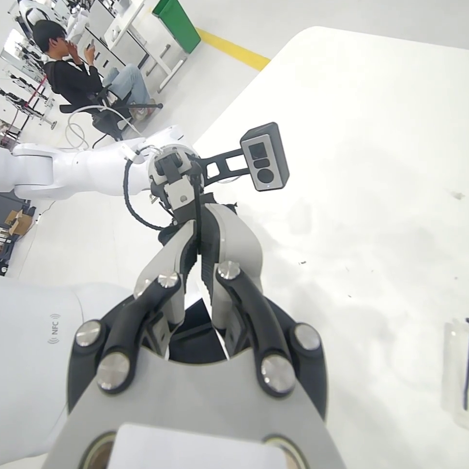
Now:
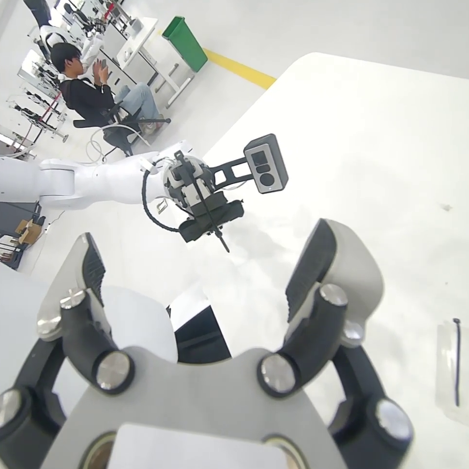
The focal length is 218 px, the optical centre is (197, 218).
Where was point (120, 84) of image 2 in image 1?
[108, 66]
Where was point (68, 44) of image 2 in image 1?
[52, 22]
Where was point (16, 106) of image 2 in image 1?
[0, 91]
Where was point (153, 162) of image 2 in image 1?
[136, 151]
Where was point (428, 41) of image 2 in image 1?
[430, 21]
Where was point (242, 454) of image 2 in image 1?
on the gripper
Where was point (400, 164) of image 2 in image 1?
[408, 149]
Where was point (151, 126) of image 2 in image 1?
[142, 111]
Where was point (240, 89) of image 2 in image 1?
[235, 72]
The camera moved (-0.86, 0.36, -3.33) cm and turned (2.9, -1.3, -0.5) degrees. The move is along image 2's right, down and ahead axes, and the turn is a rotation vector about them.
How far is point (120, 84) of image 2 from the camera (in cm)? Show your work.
Same point in image 1: (108, 66)
Lens distortion: small
Without the rotation = (108, 66) rotated by (-2.9, 1.3, 0.5) degrees = (118, 82)
Shift in x = 118 − 120 = -2 px, too small to triangulate
Depth ≈ 307.7 cm
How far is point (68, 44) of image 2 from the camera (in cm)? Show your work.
Same point in image 1: (52, 22)
Lens distortion: small
Without the rotation = (52, 22) rotated by (-2.9, 1.3, 0.5) degrees = (66, 42)
Shift in x = 66 − 68 = -2 px, too small to triangulate
Depth ≈ 189.8 cm
